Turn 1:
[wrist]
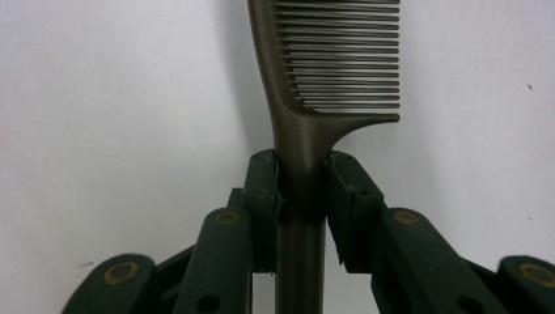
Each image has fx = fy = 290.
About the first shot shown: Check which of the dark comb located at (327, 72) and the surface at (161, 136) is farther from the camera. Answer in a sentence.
Given the dark comb located at (327, 72) and the surface at (161, 136), the farther one from the lens is the surface at (161, 136).

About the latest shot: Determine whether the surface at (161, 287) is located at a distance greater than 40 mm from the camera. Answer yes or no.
Yes.

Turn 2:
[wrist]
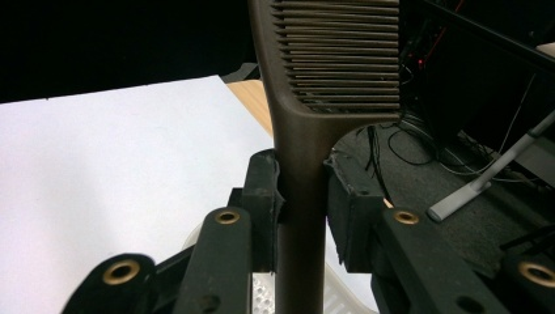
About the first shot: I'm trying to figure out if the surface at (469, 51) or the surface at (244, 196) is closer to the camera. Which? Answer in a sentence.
Between the surface at (469, 51) and the surface at (244, 196), the one closer to the camera is the surface at (244, 196).

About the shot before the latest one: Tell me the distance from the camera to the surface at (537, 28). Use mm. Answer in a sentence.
The camera is separated from the surface at (537, 28) by 129 mm.

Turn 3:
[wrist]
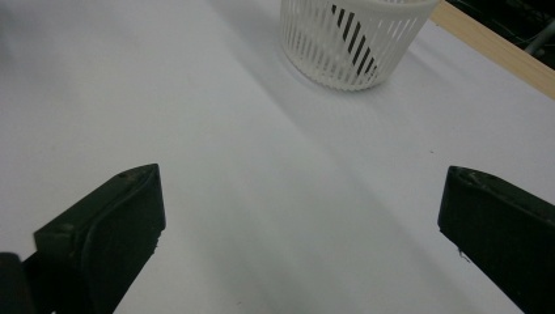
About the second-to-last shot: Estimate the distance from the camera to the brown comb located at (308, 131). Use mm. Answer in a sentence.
The camera's distance to the brown comb located at (308, 131) comes out to 90 mm.

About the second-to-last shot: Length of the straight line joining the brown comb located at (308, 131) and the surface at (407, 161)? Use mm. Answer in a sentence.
The brown comb located at (308, 131) and the surface at (407, 161) are 1563 mm apart.

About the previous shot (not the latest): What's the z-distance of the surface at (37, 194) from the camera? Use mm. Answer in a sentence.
The range from the camera to the surface at (37, 194) is 277 mm.

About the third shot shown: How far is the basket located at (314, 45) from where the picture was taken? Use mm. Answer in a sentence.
From the lens, the basket located at (314, 45) is about 245 mm away.

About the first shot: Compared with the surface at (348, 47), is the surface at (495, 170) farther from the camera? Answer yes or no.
Yes.

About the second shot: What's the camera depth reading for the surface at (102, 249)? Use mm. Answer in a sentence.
The surface at (102, 249) has a depth from the camera of 254 mm.

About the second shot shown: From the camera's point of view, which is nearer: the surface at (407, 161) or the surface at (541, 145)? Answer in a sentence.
Of the surface at (407, 161) and the surface at (541, 145), the lower depth value goes to the surface at (541, 145).

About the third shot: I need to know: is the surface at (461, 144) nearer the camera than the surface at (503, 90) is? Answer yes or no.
Yes.

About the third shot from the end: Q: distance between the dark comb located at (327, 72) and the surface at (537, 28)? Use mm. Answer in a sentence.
As the crow flies, the dark comb located at (327, 72) to the surface at (537, 28) is 116 mm.

